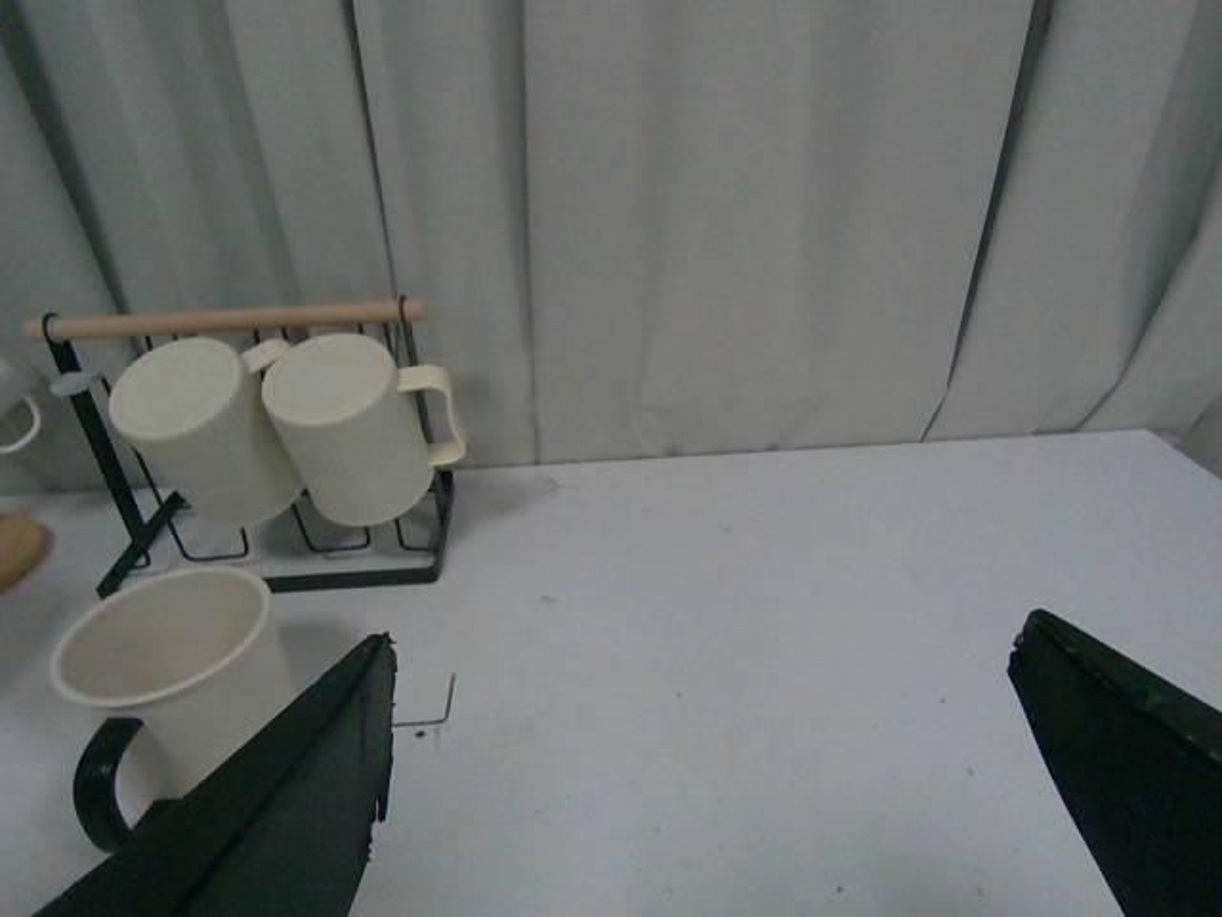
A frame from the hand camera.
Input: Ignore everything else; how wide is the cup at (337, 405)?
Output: 99 millimeters
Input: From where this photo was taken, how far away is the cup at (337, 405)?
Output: Estimated at 419 millimeters.
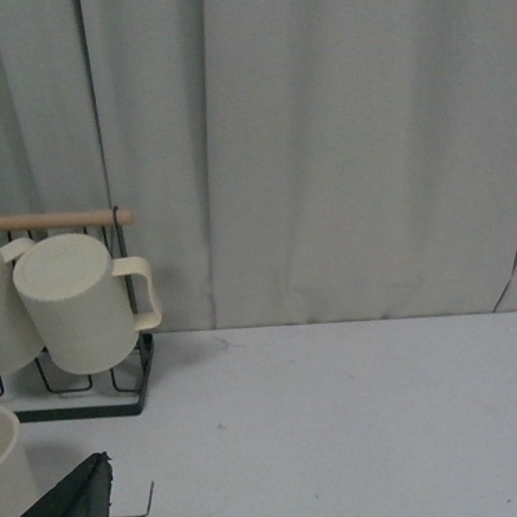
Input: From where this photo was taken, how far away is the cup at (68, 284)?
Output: Estimated at 421 millimeters.
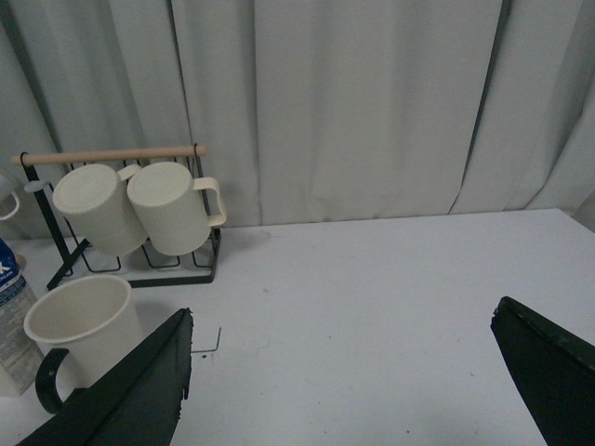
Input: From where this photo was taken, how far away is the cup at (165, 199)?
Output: Estimated at 419 millimeters.
